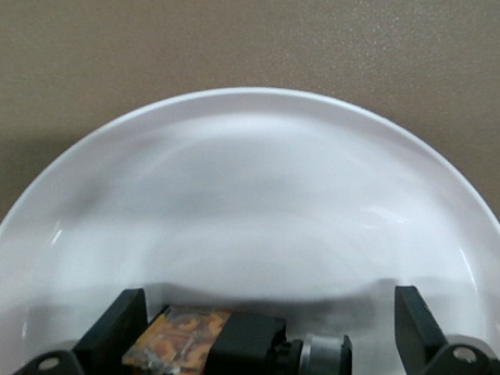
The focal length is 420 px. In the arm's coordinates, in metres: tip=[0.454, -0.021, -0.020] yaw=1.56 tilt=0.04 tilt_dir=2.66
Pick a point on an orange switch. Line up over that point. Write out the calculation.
Orange switch: at (233, 353)
Spot straight below the gripper: (270, 295)
Offset right in the image ≈ -0.009 m
Offset up in the image ≈ 0.003 m
Image right, in the arm's axes = (cos(yaw), sin(yaw)) = (cos(1.56), sin(1.56)) = (0.011, 1.000)
Image up, in the arm's axes = (-sin(yaw), cos(yaw)) = (-1.000, 0.011)
Move = offset right * image right + offset up * image up = -0.009 * (0.011, 1.000) + 0.003 * (-1.000, 0.011) = (-0.003, -0.009) m
Goal = tip + move = (0.454, -0.021) + (-0.003, -0.009) = (0.451, -0.030) m
Length of the move = sqrt((-0.003)^2 + (-0.009)^2) = 0.009 m
Lined up before the move (within 0.02 m)? 0.009 < 0.02, so yes
